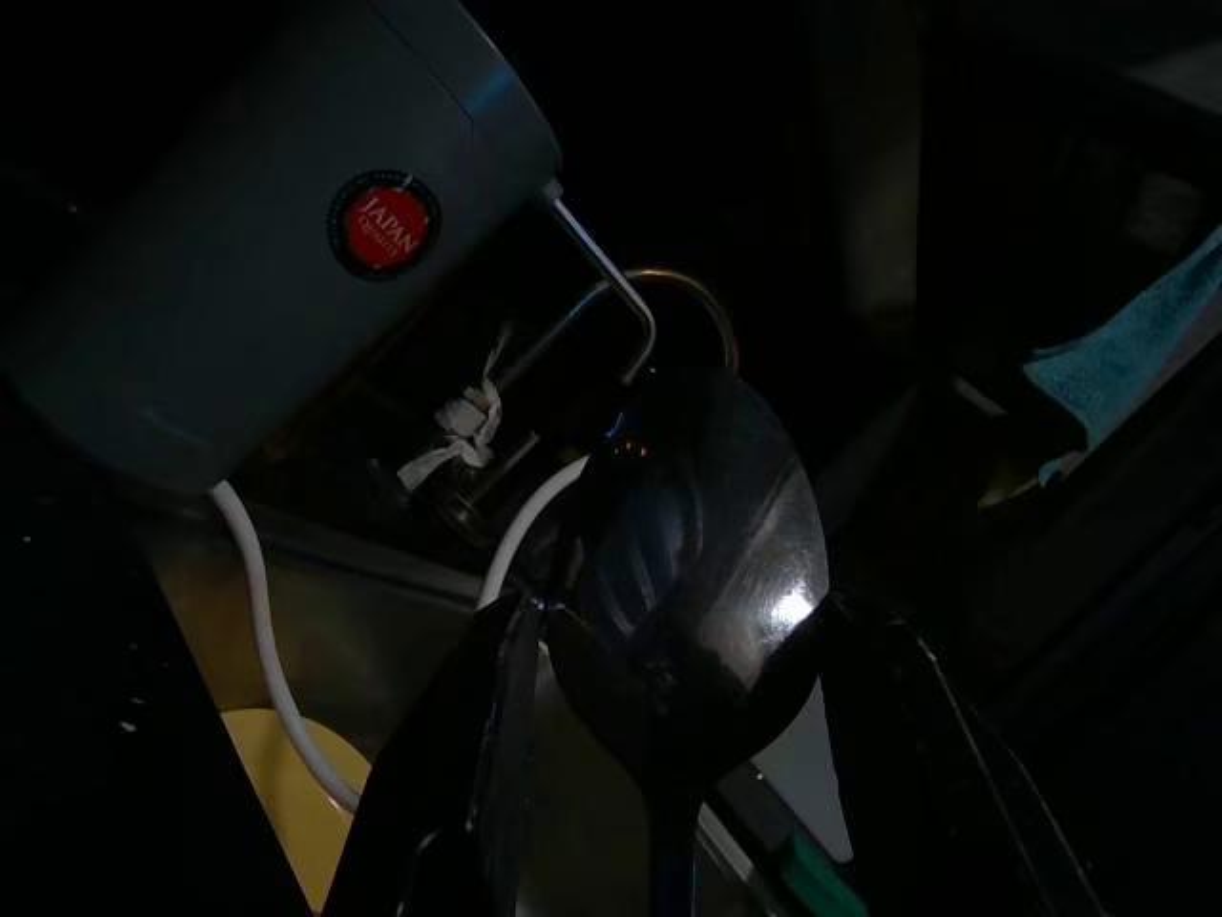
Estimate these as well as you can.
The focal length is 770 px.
The real width of the round red badge is roughly 4.4 centimeters.
The spoon and the round red badge sit about 25.6 centimeters from each other.
Of the round red badge and the spoon, the more remote from the camera is the round red badge.
